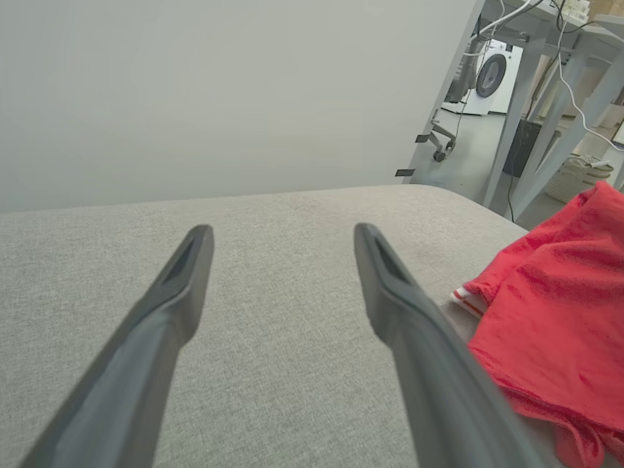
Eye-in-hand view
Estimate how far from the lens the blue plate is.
I'd need a view that shows the blue plate, and this one doesn't.
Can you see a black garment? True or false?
false
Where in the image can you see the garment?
column 590, row 333
